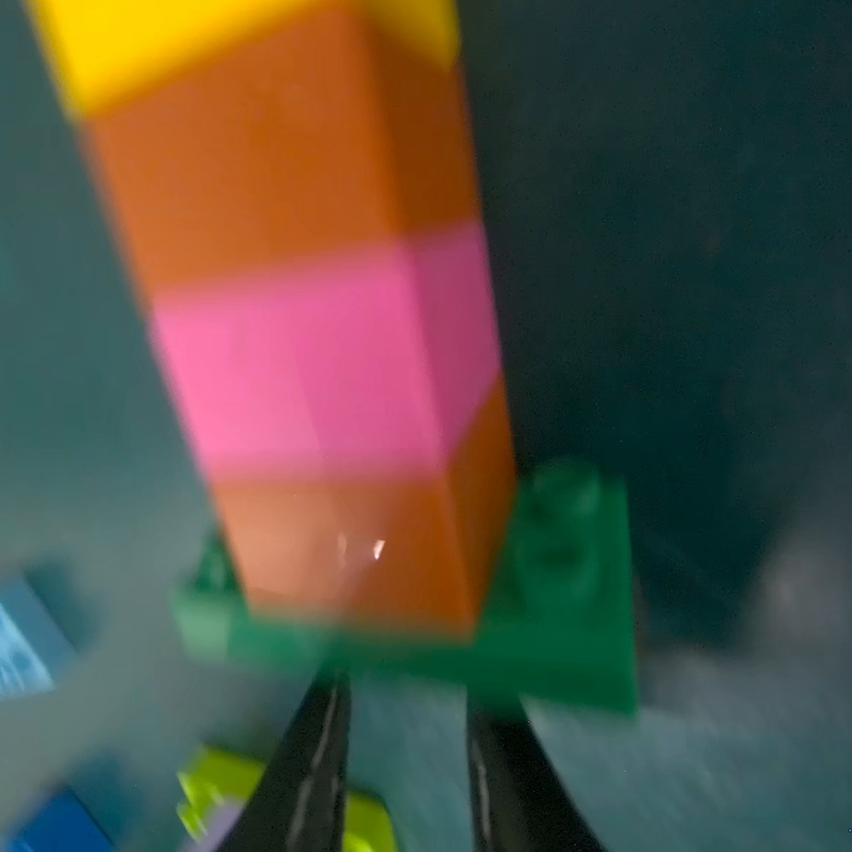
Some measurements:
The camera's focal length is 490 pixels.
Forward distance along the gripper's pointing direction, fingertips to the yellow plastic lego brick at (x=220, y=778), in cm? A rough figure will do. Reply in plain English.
Ignoring sideways offset, the yellow plastic lego brick at (x=220, y=778) is ahead of the fingertips along the tool axis by 2 cm.
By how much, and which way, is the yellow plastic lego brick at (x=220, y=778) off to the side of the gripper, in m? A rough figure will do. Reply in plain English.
The lateral move that lines the hand up with the yellow plastic lego brick at (x=220, y=778) is 0.05 m to the left.
